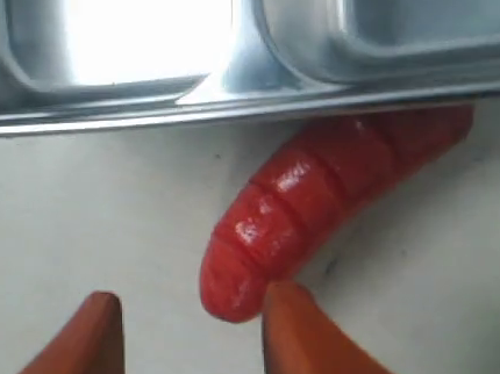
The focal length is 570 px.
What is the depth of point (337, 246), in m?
0.17
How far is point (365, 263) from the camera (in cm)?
16.8
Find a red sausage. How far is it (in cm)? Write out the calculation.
Location: (322, 198)
Endpoints: (284, 145), (347, 219)
Apparent size = √((347 − 284)² + (219 − 145)²) = 97 px
Physical size ≈ 2.5 cm
Depth = focal length × physical size ÷ apparent size = 570 × 2.5 ÷ 97 = 14.7 cm
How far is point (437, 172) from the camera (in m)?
0.16
